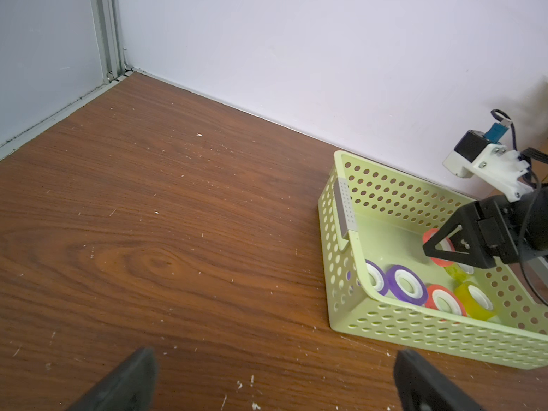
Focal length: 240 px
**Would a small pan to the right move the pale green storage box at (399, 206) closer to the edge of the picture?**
no

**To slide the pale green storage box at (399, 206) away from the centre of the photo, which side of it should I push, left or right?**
left

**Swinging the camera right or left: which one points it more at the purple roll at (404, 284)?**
right

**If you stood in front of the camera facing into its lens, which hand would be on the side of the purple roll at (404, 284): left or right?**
left

